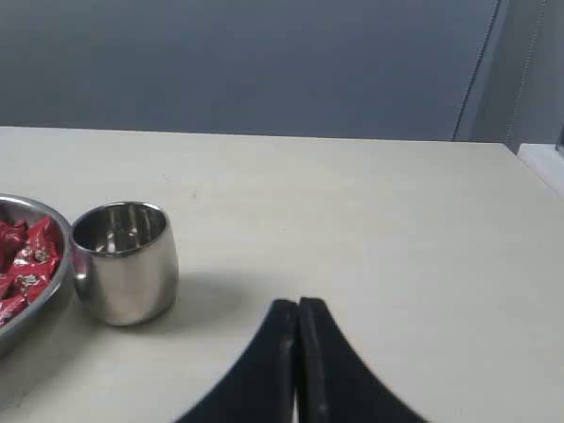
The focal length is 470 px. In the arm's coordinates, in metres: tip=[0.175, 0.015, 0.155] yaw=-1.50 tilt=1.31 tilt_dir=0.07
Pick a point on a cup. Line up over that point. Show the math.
Cup: at (124, 266)
Where the gripper would land: below the image
Gap right in the image ≈ -0.112 m
Gap up in the image ≈ 0.157 m
Image right, in the arm's axes = (cos(yaw), sin(yaw)) = (cos(-1.50), sin(-1.50)) = (0.071, -0.997)
Image up, in the arm's axes = (-sin(yaw), cos(yaw)) = (0.997, 0.071)
Move = gap right × image right + gap up × image up = -0.112 × (0.071, -0.997) + 0.157 × (0.997, 0.071) = (0.149, 0.123) m
New position = tip + move = (0.175, 0.015) + (0.149, 0.123) = (0.324, 0.138) m
Distance to move = √(0.149² + 0.123²) = 0.193 m
Lined up before moving (within 0.02 m)? 0.193 ≥ 0.02, so no
